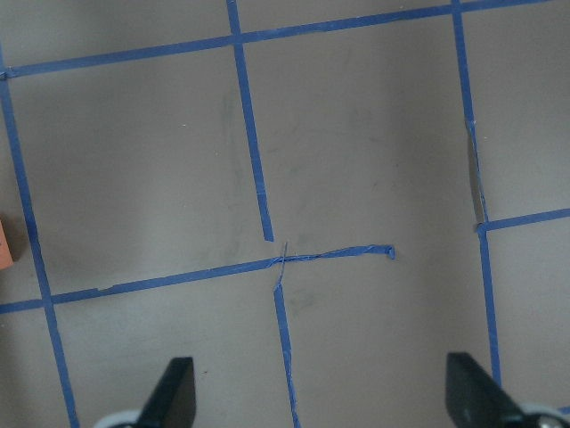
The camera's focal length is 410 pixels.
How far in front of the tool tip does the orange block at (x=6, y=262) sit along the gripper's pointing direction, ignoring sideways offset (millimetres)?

242

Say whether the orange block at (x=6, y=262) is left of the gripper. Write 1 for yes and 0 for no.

1

